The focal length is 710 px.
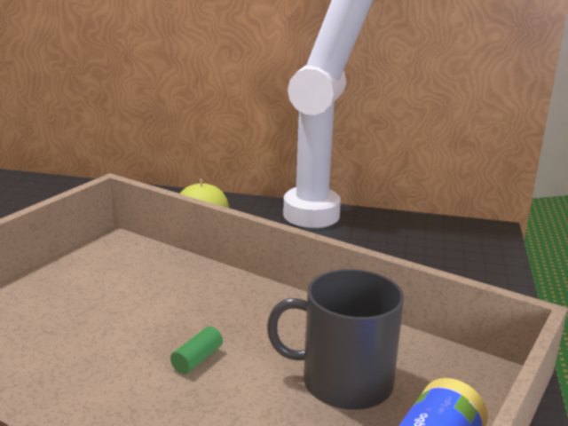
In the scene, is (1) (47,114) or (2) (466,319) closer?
(2) (466,319)

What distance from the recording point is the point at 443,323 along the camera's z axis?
29.42 inches

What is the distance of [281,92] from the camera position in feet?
3.353

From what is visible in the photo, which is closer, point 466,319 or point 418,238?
point 466,319

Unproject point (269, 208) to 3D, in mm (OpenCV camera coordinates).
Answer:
(-22, -7, 1054)

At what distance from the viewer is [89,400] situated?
64.9 centimetres

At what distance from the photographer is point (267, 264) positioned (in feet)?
2.792

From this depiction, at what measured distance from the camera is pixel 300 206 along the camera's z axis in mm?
983

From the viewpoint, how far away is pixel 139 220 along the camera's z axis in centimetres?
94.5

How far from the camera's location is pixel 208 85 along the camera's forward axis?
103.9 centimetres

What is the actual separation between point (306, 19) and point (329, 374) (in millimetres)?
530

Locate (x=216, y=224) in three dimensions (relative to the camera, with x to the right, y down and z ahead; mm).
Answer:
(-83, 15, 873)

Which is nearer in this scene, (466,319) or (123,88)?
(466,319)

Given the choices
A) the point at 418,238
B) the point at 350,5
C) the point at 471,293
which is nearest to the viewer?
the point at 471,293

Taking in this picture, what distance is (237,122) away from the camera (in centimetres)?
105.4

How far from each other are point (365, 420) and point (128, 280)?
35.1 cm

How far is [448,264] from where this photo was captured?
0.911m

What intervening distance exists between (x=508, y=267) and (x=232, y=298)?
36.0 centimetres

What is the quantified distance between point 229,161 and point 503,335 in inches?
20.45

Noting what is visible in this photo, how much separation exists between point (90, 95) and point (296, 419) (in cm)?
65.5

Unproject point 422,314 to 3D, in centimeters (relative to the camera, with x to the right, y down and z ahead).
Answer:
(14.8, 10.9, 75.8)

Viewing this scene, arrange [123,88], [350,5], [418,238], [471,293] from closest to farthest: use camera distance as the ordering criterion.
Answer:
[471,293] < [350,5] < [418,238] < [123,88]

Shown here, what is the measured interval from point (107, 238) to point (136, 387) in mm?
321
